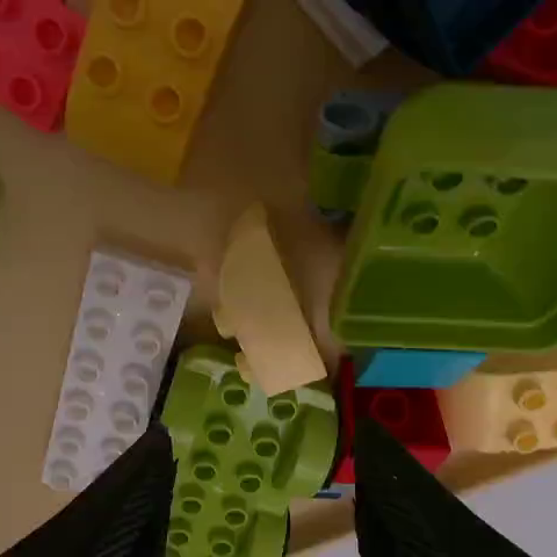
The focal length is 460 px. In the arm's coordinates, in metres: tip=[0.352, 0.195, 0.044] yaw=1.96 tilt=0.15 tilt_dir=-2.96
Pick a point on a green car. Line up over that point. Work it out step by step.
Green car: pixel (212, 435)
Spot straight below the gripper: (261, 367)
Gap right in the picture ≈ -0.016 m
Gap up in the picture ≈ -0.030 m
Picture right, in the arm's axes = (cos(yaw), sin(yaw)) = (cos(1.96), sin(1.96)) = (-0.379, 0.925)
Picture up, in the arm's axes = (-sin(yaw), cos(yaw)) = (-0.925, -0.379)
Move = gap right × picture right + gap up × picture up = -0.016 × (-0.379, 0.925) + (-0.030) × (-0.925, -0.379) = (0.034, -0.003) m
Goal = tip + move = (0.352, 0.195) + (0.034, -0.003) = (0.386, 0.192) m
Length of the move = √(0.034² + (-0.003)²) = 0.034 m
Already lined up (within 0.02 m)? 0.034 ≥ 0.02, so no
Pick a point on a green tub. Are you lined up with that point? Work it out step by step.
Green tub: pixel (485, 129)
Spot straight below the gripper: (261, 367)
Gap right in the picture ≈ 0.041 m
Gap up in the picture ≈ 0.063 m
Picture right, in the arm's axes = (cos(yaw), sin(yaw)) = (cos(1.96), sin(1.96)) = (-0.379, 0.925)
Picture up, in the arm's axes = (-sin(yaw), cos(yaw)) = (-0.925, -0.379)
Move = gap right × picture right + gap up × picture up = 0.041 × (-0.379, 0.925) + 0.063 × (-0.925, -0.379) = (-0.074, 0.014) m
Goal = tip + move = (0.352, 0.195) + (-0.074, 0.014) = (0.278, 0.209) m
Length of the move = √((-0.074)² + 0.014²) = 0.075 m
Lined up (within 0.02 m)? 0.075 ≥ 0.02, so no
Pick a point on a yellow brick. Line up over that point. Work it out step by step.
Yellow brick: pixel (154, 81)
Spot straight below the gripper: (261, 367)
Gap right in the picture ≈ -0.025 m
Gap up in the picture ≈ 0.075 m
Picture right, in the arm's axes = (cos(yaw), sin(yaw)) = (cos(1.96), sin(1.96)) = (-0.379, 0.925)
Picture up, in the arm's axes = (-sin(yaw), cos(yaw)) = (-0.925, -0.379)
Move = gap right × picture right + gap up × picture up = -0.025 × (-0.379, 0.925) + 0.075 × (-0.925, -0.379) = (-0.060, -0.052) m
Goal = tip + move = (0.352, 0.195) + (-0.060, -0.052) = (0.292, 0.143) m
Length of the move = √((-0.060)² + (-0.052)²) = 0.079 m
Already lined up (within 0.02 m)? 0.079 ≥ 0.02, so no
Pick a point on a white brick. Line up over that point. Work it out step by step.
White brick: pixel (115, 371)
Spot straight below the gripper: (261, 367)
Gap right in the picture ≈ -0.049 m
Gap up in the picture ≈ -0.014 m
Picture right, in the arm's axes = (cos(yaw), sin(yaw)) = (cos(1.96), sin(1.96)) = (-0.379, 0.925)
Picture up, in the arm's axes = (-sin(yaw), cos(yaw)) = (-0.925, -0.379)
Move = gap right × picture right + gap up × picture up = -0.049 × (-0.379, 0.925) + (-0.014) × (-0.925, -0.379) = (0.032, -0.040) m
Goal = tip + move = (0.352, 0.195) + (0.032, -0.040) = (0.384, 0.155) m
Length of the move = √(0.032² + (-0.040)²) = 0.051 m
Already lined up (within 0.02 m)? 0.051 ≥ 0.02, so no
